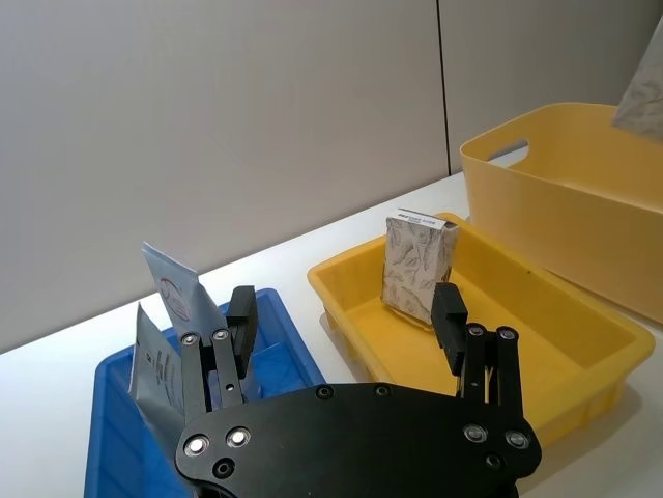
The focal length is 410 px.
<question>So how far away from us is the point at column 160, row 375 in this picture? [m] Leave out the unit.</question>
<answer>0.231</answer>
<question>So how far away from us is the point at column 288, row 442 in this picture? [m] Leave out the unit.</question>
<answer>0.112</answer>
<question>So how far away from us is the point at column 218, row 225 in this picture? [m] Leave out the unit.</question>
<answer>0.564</answer>
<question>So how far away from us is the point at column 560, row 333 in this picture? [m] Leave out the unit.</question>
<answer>0.364</answer>
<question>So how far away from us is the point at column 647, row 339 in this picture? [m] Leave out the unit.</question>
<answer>0.296</answer>
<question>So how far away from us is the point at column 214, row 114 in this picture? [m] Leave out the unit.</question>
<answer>0.500</answer>
